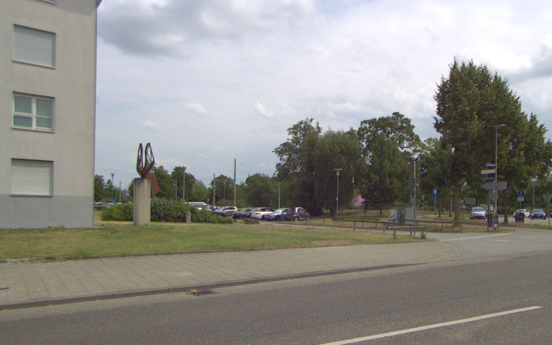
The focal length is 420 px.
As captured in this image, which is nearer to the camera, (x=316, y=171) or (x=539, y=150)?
(x=539, y=150)

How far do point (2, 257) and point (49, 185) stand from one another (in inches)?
372

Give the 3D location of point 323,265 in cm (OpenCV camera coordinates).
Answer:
(122, 229, 1061)

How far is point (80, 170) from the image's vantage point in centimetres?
1953

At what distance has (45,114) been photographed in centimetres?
1902

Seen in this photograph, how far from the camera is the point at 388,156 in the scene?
161 ft

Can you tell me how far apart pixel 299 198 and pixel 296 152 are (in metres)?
9.80

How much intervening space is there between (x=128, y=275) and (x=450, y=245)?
1254 centimetres

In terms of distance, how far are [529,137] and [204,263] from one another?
120ft

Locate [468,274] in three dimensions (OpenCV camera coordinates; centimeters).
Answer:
(452, 230, 952)

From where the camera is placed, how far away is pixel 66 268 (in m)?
9.44

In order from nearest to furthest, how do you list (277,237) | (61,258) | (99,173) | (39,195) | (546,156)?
(61,258), (277,237), (39,195), (546,156), (99,173)

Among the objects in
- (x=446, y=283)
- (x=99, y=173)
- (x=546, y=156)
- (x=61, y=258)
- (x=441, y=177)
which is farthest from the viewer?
(x=99, y=173)

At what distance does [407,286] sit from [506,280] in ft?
7.85

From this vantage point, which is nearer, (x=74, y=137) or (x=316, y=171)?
(x=74, y=137)

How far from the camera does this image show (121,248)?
11786 millimetres

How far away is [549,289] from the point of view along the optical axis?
7721 millimetres

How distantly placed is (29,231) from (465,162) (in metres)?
27.0

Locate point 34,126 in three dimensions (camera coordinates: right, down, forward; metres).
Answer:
(-10.42, -1.88, 18.79)

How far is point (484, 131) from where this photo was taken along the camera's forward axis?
29.8 metres

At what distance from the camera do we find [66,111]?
19382mm

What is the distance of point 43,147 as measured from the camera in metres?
18.8

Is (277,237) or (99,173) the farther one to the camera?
(99,173)
